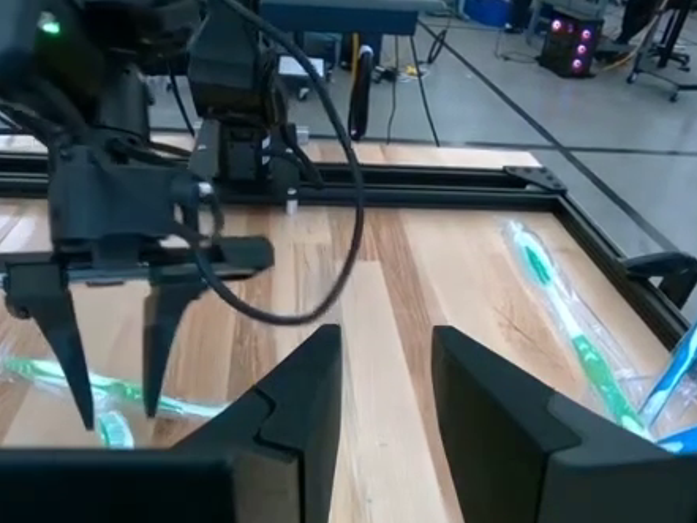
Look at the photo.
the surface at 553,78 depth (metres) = 4.394
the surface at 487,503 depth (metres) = 0.076
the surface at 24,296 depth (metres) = 0.244
